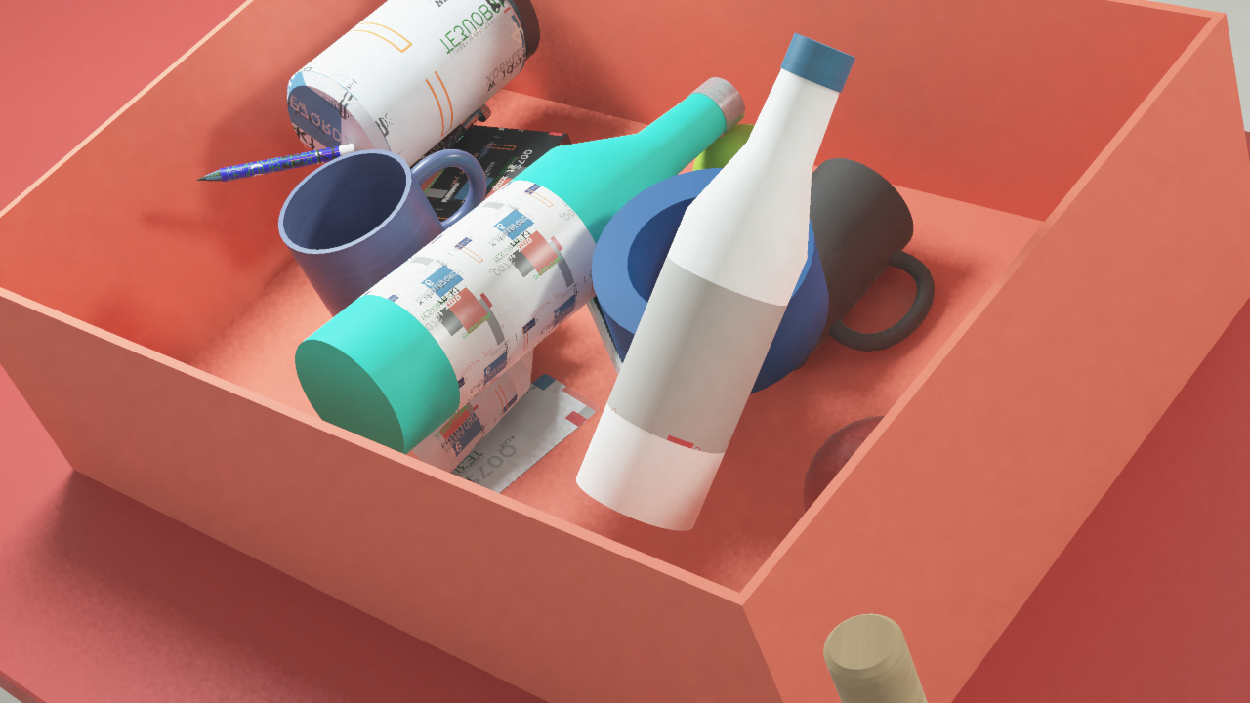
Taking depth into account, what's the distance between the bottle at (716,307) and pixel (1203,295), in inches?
11.0 inches
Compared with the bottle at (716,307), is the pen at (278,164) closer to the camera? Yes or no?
no
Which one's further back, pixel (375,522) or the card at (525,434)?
the card at (525,434)
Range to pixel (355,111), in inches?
50.8 inches
